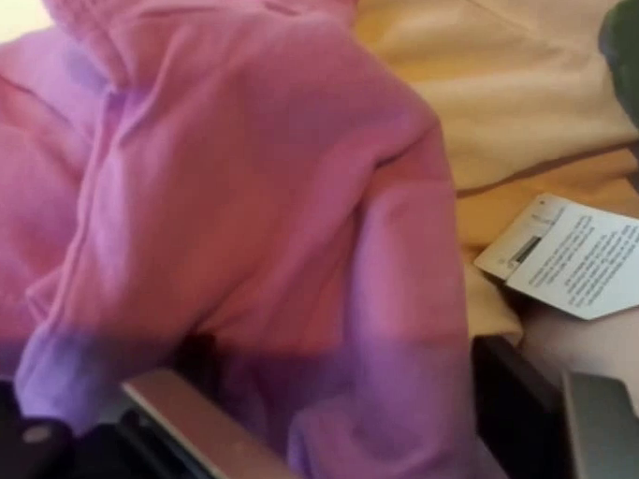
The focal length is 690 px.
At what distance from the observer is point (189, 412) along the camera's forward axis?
10.6cm

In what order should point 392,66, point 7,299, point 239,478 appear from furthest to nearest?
point 392,66, point 7,299, point 239,478

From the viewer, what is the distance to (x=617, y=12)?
0.725 feet

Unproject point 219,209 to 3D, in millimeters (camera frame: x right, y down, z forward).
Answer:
(-18, -5, 120)

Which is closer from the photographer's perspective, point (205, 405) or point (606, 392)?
point (205, 405)

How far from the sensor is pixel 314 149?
0.13 metres

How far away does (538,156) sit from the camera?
0.22 metres

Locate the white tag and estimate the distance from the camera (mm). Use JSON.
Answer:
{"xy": [583, 258], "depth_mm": 200}

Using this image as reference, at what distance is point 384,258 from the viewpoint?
130 mm

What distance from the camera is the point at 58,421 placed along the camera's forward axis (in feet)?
0.34

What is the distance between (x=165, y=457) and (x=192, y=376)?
21mm

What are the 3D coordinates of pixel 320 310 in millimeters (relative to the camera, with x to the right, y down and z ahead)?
(0, 14, 132)

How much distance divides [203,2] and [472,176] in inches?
4.35

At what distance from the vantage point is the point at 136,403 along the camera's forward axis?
11.0cm

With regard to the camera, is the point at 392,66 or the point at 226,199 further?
the point at 392,66

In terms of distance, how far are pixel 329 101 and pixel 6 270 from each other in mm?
65

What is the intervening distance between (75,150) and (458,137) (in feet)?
0.40

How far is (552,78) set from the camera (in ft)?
0.71
